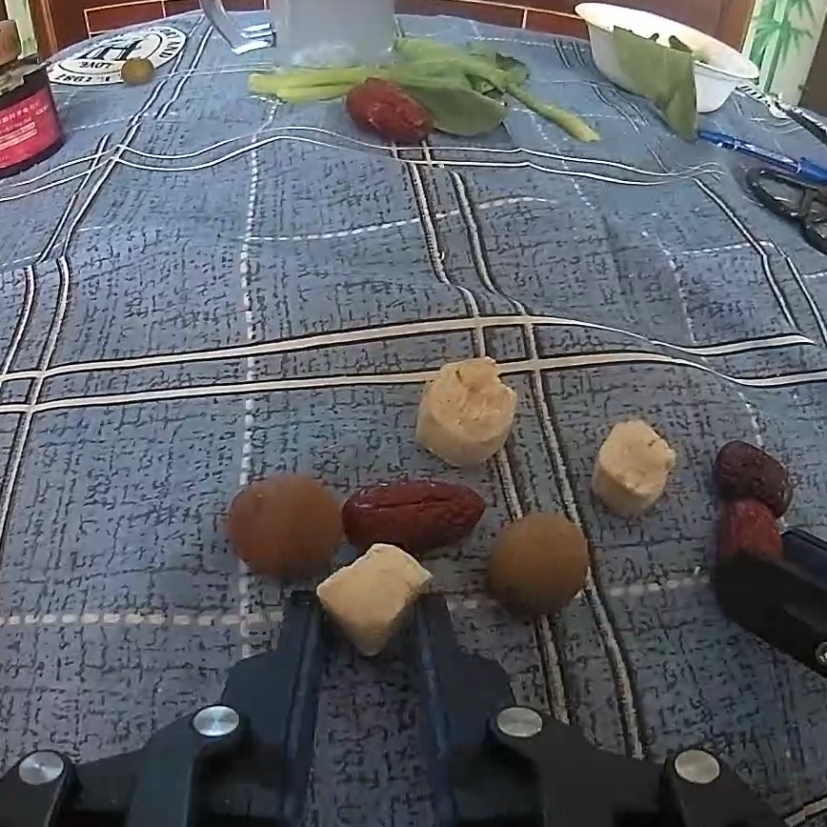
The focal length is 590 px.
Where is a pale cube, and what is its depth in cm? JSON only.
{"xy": [374, 595], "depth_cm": 11.3}
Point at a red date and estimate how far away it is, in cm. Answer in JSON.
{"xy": [389, 107], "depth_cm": 25.0}
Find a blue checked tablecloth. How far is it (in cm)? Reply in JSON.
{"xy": [146, 310], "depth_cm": 18.4}
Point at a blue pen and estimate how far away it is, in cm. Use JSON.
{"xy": [765, 152], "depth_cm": 29.7}
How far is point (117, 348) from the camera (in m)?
0.176
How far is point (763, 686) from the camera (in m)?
0.116
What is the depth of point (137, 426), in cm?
15.9
